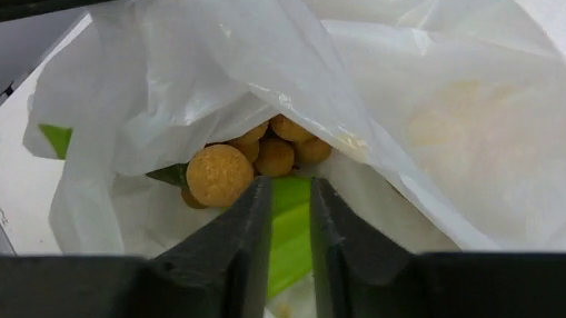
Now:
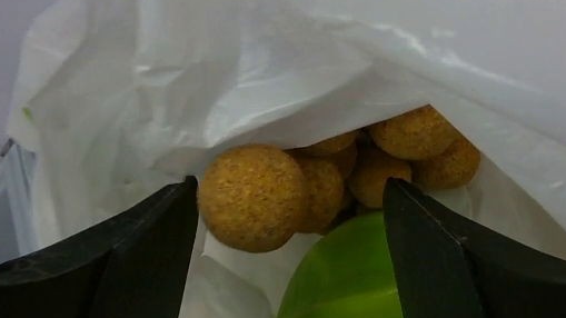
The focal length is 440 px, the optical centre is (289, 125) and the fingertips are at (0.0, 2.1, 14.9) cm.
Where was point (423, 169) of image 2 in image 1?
[302, 147]
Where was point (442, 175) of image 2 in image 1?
[312, 152]
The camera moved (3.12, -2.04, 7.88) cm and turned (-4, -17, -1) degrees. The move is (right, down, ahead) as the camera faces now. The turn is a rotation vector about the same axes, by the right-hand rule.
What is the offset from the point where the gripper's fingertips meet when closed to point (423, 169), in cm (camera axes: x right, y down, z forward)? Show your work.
In image 1: (302, 147)
Lens distortion: small
Corrected for the turn = (302, 147) rotated by (4, 17, 1) degrees = (438, 118)
Parallax in y = 118 − 169 = -51 px
Pixels from centre = 118 − 125 = -7 px
Depth = (focal length × move down − pixels from centre × move ahead) / parallax = (440 × (-2.04) − (-7) × 7.88) / (-51) = (-897.6 − (-55.16)) / (-51) = -842.44 / (-51) = 16.5 cm
Right of the camera = (x − centre x) × depth / focal length = (423 − 289) × 16.5 / 440 = 5.0 cm
Down from the camera = (y − centre y) × depth / focal length = (169 − 125) × 16.5 / 440 = 1.6 cm
From the fingertips = (right, down, depth) − fingertips = (5.0, 1.6, 16.5) − (0.0, 2.1, 14.9) = (5.0, -0.5, 1.6) cm
Between the fingers? maybe
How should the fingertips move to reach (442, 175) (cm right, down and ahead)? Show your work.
In image 1: (312, 152)
Lens distortion: small
Corrected for the turn = (312, 152) rotated by (4, 17, 1) degrees = (449, 123)
Parallax in y = 123 − 175 = -52 px
Pixels from centre = 123 − 125 = -2 px
Depth = (focal length × move down − pixels from centre × move ahead) / parallax = (440 × (-2.04) − (-2) × 7.88) / (-52) = (-897.6 − (-15.76)) / (-52) = -881.84 / (-52) = 17.0 cm
Right of the camera = (x − centre x) × depth / focal length = (442 − 289) × 17.0 / 440 = 5.9 cm
Down from the camera = (y − centre y) × depth / focal length = (175 − 125) × 17.0 / 440 = 1.9 cm
From the fingertips = (right, down, depth) − fingertips = (5.9, 1.9, 17.0) − (0.0, 2.1, 14.9) = (5.9, -0.2, 2.1) cm
Between the fingers? no
